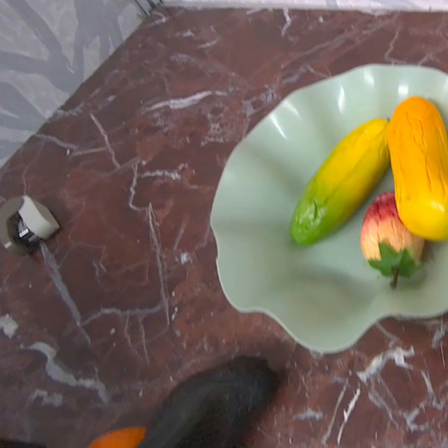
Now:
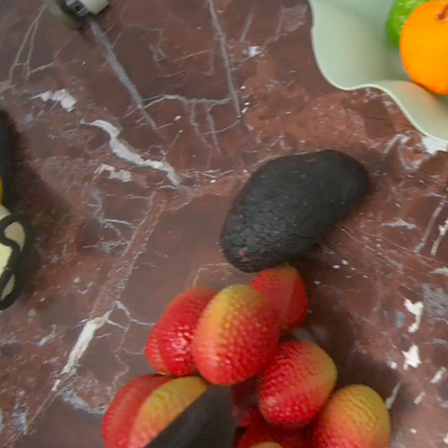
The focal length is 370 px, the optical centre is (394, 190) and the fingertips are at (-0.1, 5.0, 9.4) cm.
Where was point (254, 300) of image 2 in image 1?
out of view
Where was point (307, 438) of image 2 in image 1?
out of view
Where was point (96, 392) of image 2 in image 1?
out of view
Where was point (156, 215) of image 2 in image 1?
[84, 439]
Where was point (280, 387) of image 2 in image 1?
out of view
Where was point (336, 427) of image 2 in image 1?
out of view
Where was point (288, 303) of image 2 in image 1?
out of view
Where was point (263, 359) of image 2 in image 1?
out of view
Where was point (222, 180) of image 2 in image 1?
[149, 392]
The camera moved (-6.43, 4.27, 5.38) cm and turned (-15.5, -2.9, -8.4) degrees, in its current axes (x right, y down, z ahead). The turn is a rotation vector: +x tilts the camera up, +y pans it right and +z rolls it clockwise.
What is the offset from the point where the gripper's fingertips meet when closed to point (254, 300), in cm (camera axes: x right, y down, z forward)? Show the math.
Same point in image 1: out of view, so can't triangulate
Depth by eye ≈ 16.6 cm
Right of the camera ≈ -6.3 cm
Down from the camera ≈ 4.6 cm
Offset = (right, down, depth) − fingertips = (-6.3, 4.6, 16.6) − (-0.1, 5.0, 9.4) = (-6.2, -0.4, 7.2) cm
Would the fingertips close on that exact spot? no
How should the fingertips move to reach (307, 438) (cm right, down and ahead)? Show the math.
Same point in image 1: out of view, so can't triangulate
Depth by eye ≈ 17.9 cm
Right of the camera ≈ -4.2 cm
Down from the camera ≈ 11.2 cm
Offset = (right, down, depth) − fingertips = (-4.2, 11.2, 17.9) − (-0.1, 5.0, 9.4) = (-4.1, 6.2, 8.5) cm
Would the fingertips close on that exact spot? no
